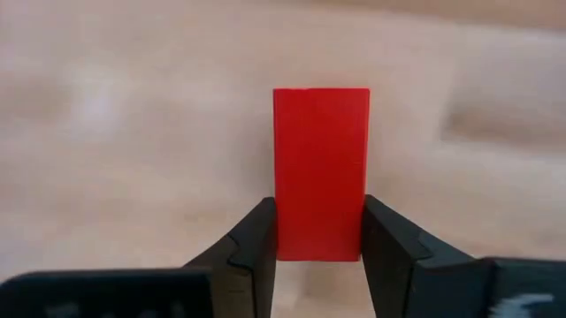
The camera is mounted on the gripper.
Q1. Which is nearer to us in this shot, the point at [353, 182] or the point at [10, 141]?
A1. the point at [353, 182]

Q2. Not the pixel distance, the real one: how far is the point at [10, 141] from the point at [478, 219]? Round it.
A2. 0.23m

Q3. camera to the point at [525, 20] distance pls
Round it.
A3. 0.10m

